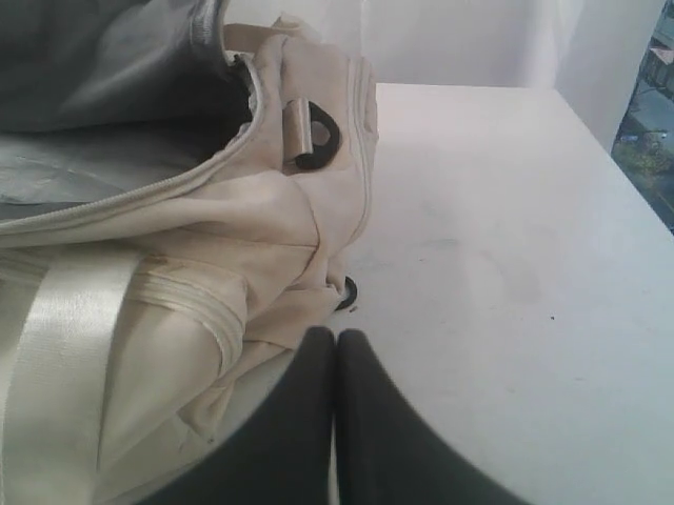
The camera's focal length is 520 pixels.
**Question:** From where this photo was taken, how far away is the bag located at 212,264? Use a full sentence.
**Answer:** The bag located at 212,264 is at a depth of 22.3 cm.

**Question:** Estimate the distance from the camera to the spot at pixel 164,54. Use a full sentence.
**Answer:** By my estimate, the spot at pixel 164,54 is 30.4 cm from the camera.

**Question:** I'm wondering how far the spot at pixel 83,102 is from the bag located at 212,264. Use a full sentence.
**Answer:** The real-world distance between the bag located at 212,264 and the spot at pixel 83,102 is approximately 19.6 cm.

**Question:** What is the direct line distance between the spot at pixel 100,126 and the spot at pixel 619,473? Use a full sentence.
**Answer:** The distance separating the spot at pixel 100,126 and the spot at pixel 619,473 is roughly 39.4 cm.

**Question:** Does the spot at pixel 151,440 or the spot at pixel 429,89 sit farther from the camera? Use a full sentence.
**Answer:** Of the spot at pixel 151,440 and the spot at pixel 429,89, the one farther from the camera is the spot at pixel 429,89.

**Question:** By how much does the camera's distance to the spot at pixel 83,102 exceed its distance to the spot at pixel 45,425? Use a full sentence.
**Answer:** Relative to the spot at pixel 45,425, the spot at pixel 83,102 is further back by 15.0 cm.

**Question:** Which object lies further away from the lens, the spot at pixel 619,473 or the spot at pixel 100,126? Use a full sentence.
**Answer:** Between the spot at pixel 619,473 and the spot at pixel 100,126, the more distant from the lens is the spot at pixel 100,126.

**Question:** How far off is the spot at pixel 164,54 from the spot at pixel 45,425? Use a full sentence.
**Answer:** Going straight from the spot at pixel 45,425 to the spot at pixel 164,54 covers 20.6 cm.

